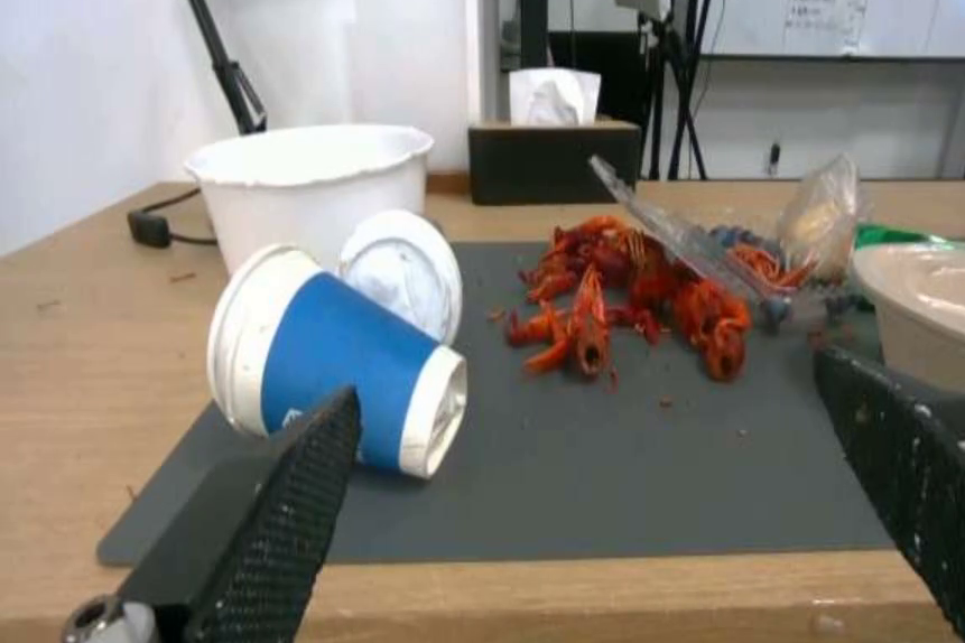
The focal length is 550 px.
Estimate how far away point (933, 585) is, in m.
0.084
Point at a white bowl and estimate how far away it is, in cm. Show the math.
Pixel: (297, 187)
Edge pixels: (206, 201), (424, 194)
Span in pixels = √((424 − 206)² + (201 − 194)²) = 218 px
True span ≈ 18.3 cm
Distance from the camera = focal length × true span ÷ span in pixels = 550 × 18.3 ÷ 218 = 46.2 cm
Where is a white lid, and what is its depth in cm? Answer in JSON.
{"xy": [398, 260], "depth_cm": 35.8}
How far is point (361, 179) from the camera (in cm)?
45.9
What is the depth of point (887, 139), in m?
2.812
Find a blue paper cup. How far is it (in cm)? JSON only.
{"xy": [293, 335], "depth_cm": 29.4}
